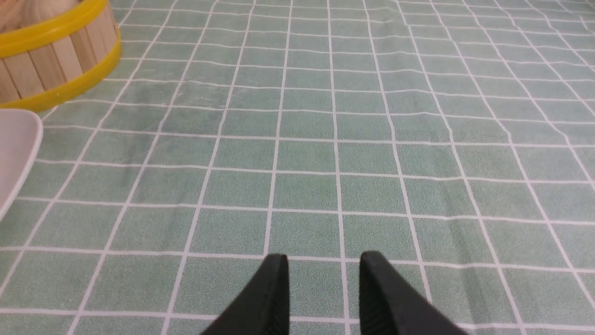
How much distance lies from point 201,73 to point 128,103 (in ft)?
0.252

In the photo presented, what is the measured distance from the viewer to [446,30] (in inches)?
20.23

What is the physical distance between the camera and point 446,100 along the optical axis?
15.68 inches

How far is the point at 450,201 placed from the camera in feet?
0.984

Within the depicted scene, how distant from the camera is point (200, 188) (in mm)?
302

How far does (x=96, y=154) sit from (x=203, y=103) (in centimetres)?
10.1

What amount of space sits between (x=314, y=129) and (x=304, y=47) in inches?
5.93

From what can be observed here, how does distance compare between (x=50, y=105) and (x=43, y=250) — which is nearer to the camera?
(x=43, y=250)

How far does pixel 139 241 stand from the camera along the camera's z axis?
26.5 centimetres

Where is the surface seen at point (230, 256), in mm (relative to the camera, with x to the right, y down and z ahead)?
(-47, 50, 259)

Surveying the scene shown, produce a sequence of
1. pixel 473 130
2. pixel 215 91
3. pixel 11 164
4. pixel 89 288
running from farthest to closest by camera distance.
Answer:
pixel 215 91 → pixel 473 130 → pixel 11 164 → pixel 89 288

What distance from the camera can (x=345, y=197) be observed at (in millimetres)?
300

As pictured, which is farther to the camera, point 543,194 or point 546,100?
point 546,100

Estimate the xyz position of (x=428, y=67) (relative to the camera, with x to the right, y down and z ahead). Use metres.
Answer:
(0.129, -0.113, 0.444)

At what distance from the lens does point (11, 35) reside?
32.1 cm

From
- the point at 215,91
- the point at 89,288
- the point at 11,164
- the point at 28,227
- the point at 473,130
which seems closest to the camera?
the point at 89,288

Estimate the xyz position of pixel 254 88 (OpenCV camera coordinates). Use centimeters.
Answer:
(-4.9, -8.3, 40.2)

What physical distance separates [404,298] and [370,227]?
0.635 feet

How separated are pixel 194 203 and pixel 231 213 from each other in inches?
1.09

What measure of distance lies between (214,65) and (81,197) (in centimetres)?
19.9

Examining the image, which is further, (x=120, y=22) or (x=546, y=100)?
(x=120, y=22)

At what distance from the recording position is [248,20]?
51.5cm

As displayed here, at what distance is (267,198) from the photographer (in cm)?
29.7
